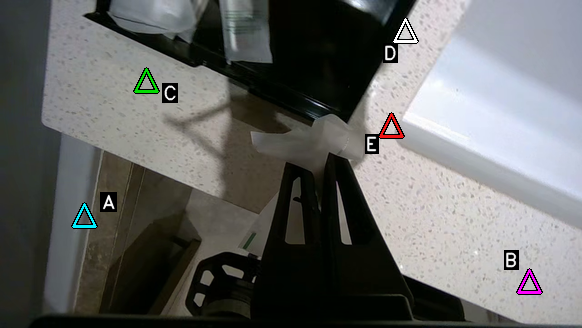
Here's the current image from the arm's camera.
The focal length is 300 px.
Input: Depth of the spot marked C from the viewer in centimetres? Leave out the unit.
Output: 26.4
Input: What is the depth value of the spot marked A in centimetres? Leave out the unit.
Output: 63.8
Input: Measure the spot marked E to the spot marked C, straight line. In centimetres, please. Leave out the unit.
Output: 22.4
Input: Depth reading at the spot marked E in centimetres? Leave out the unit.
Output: 26.9
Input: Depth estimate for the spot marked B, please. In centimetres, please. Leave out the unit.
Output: 32.4
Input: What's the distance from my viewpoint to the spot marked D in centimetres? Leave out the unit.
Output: 24.0
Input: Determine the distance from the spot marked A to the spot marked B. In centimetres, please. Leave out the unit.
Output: 77.8
